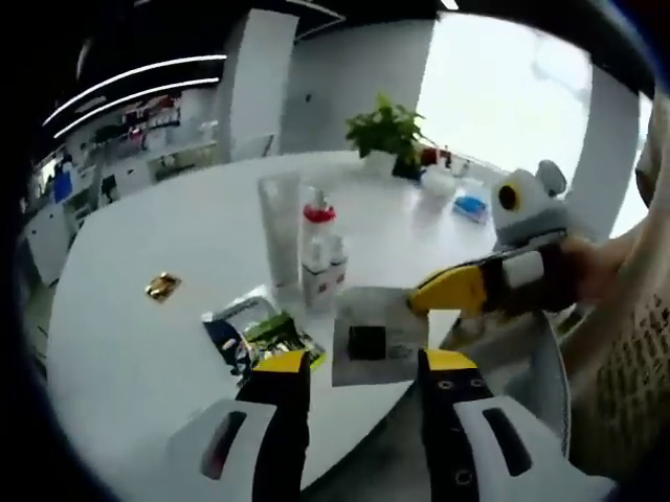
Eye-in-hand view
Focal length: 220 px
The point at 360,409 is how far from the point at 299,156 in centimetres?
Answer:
I get 126.7 cm.
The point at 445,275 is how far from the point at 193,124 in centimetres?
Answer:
I get 332.5 cm.
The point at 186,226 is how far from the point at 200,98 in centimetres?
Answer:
I get 512.3 cm.
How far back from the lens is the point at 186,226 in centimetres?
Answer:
I'd say 44.2 cm.
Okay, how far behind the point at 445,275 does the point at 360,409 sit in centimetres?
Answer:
It's 7.8 cm farther away.
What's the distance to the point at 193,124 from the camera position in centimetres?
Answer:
The point at 193,124 sits about 191.8 cm away.
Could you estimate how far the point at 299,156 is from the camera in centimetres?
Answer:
It's about 116.7 cm away.
